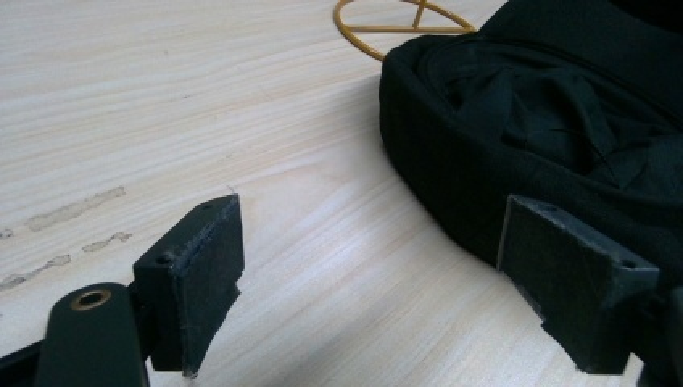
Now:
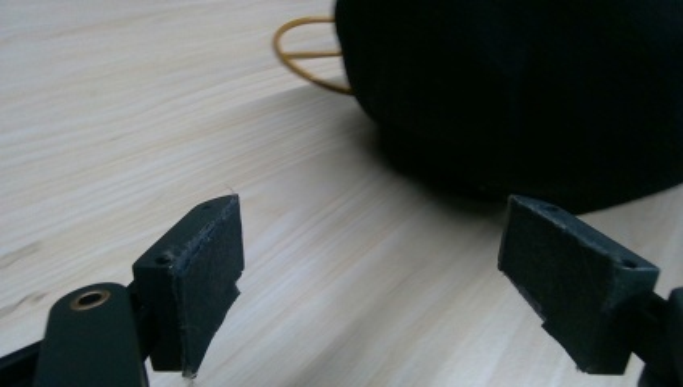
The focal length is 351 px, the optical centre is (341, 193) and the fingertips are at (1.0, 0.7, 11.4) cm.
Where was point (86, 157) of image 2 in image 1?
[161, 112]
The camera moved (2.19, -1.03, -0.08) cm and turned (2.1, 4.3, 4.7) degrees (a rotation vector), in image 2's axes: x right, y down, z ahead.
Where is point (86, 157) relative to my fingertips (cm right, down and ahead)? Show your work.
Match in image 1: (161, 112)
Lens distortion: small
Without the rotation = (161, 112) rotated by (-2.1, -4.3, -4.7) degrees = (122, 139)
Disparity in x = 122 - 86 = 36 px
Pixels from centre = 122 - 341 = -219 px
Depth = (focal length * move right - pixels from centre * move ahead) / disparity = (351 * 2.19 - (-219) * (-0.08)) / 36 = (768.69 - 17.52) / 36 = 751.17 / 36 = 20.9 cm
Right of the camera: about -15.4 cm
Down from the camera: about -2.2 cm
From the fingertips = (right, down, depth) - fingertips = (-15.4, -2.2, 20.9) - (1.0, 0.7, 11.4) = (-16.4, -2.9, 9.5) cm
Would the fingertips close on that exact spot? no
